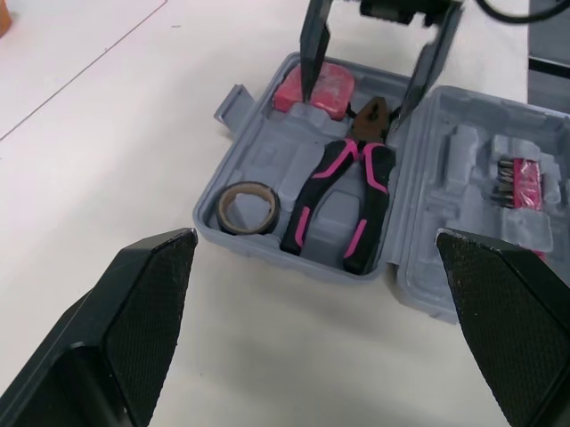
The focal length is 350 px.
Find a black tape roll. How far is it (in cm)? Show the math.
Location: (248, 187)
Endpoints: (215, 208), (280, 208)
Span in the image = 280 - 215 = 65 px
True span ≈ 4.1 cm
Distance = focal length · true span / span in the image = 350 · 4.1 / 65 = 22.1 cm
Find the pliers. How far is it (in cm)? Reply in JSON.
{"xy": [362, 146], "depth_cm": 26.0}
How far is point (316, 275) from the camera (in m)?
0.20
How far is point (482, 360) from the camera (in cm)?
7.9
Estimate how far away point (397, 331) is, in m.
0.20
